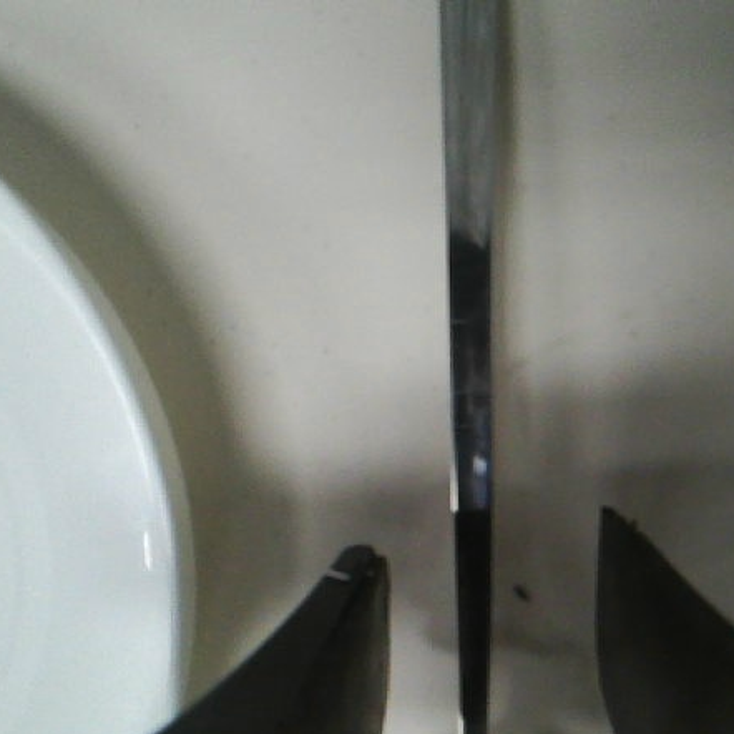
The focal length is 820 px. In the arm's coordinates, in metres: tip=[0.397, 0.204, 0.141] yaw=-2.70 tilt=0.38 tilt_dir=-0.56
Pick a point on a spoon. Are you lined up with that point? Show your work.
Spoon: pixel (474, 331)
Spot straight below the gripper: (526, 566)
Gap right in the image: about -0.007 m
Gap up in the image: about 0.040 m
Image right, in the arm's axes = (cos(yaw), sin(yaw)) = (cos(-2.70), sin(-2.70)) = (-0.904, -0.427)
Image up, in the arm's axes = (-sin(yaw), cos(yaw)) = (0.427, -0.904)
Move = gap right * image right + gap up * image up = -0.007 * (-0.904, -0.427) + 0.040 * (0.427, -0.904) = (0.023, -0.033) m
New position = tip + move = (0.397, 0.204) + (0.023, -0.033) = (0.420, 0.171) m
Distance to move = sqrt(0.023^2 + (-0.033)^2) = 0.040 m
Lined up (within 0.02 m)? 0.040 >= 0.02, so no
